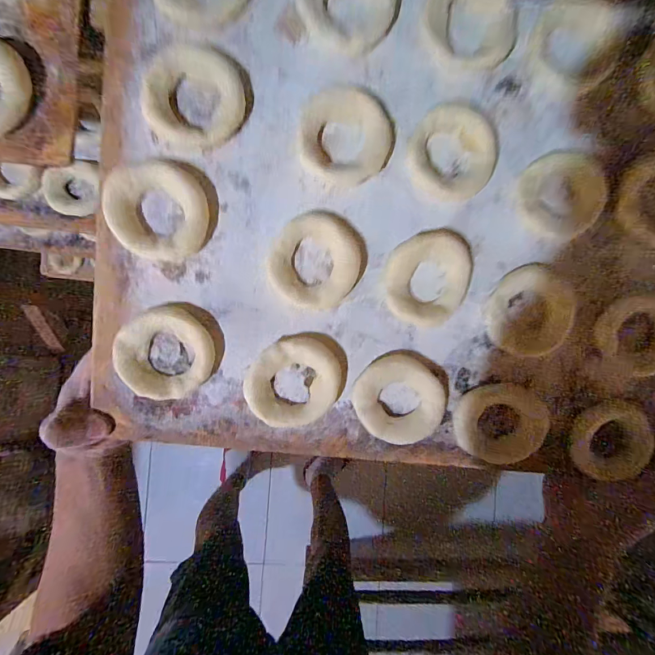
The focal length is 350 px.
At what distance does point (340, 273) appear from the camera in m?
0.24

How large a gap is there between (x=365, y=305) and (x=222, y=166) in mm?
136

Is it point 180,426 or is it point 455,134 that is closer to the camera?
point 455,134

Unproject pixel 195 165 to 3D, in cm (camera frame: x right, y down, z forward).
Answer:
(-8.7, -10.8, 23.6)

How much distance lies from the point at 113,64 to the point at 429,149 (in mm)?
215

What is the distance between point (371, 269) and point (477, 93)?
141 millimetres

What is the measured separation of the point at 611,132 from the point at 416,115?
13.3 cm

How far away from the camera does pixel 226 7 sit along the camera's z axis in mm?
227

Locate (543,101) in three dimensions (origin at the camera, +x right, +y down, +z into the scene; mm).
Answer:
(150, -156, 231)

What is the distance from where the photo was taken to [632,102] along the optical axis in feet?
0.73

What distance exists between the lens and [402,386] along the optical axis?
0.25 meters

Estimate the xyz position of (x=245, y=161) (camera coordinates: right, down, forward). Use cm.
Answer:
(-5.5, -11.3, 23.8)

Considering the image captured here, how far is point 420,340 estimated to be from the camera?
0.25 m

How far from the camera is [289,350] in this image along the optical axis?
0.24 metres

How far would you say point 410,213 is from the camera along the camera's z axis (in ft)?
0.79

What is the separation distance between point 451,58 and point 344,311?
187mm

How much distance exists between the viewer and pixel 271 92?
234mm

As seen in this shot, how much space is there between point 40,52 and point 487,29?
0.957 feet

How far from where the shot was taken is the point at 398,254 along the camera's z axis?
244mm

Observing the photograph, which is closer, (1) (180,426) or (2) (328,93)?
(2) (328,93)
